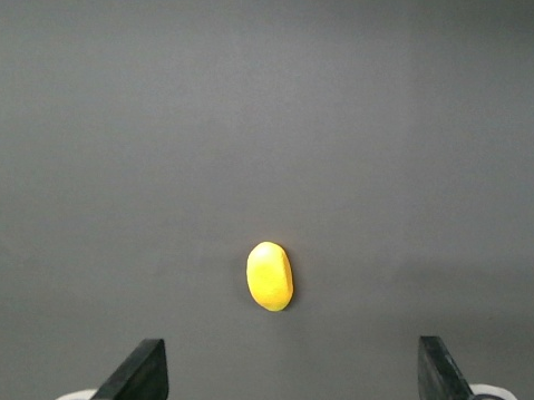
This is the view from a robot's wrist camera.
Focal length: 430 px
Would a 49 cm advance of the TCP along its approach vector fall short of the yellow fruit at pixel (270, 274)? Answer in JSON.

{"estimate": false}

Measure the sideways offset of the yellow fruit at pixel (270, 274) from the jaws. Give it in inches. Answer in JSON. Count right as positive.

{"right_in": -1.8}

